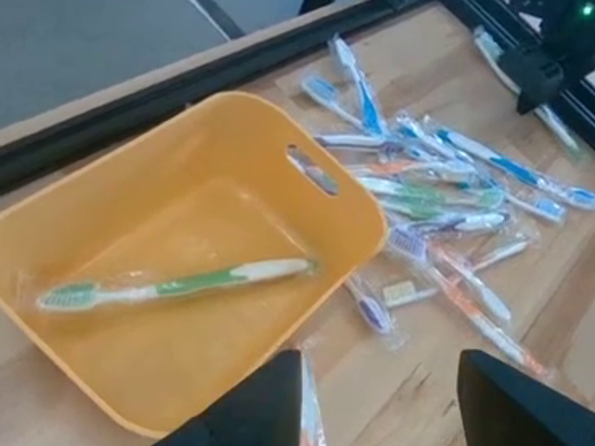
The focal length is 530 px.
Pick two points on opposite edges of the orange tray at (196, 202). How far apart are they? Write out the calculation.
True span: about 20.9 cm
Edges: (55, 362), (297, 126)
Apparent span = sqrt((297 - 55)^2 + (362 - 126)^2) = 338 px
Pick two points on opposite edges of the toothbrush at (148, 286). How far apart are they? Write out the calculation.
True span: about 17.9 cm
Edges: (37, 302), (312, 263)
Apparent span = sqrt((312 - 37)^2 + (302 - 263)^2) = 278 px
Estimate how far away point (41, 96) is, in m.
1.382
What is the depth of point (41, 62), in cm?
142.8
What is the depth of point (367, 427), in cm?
35.6
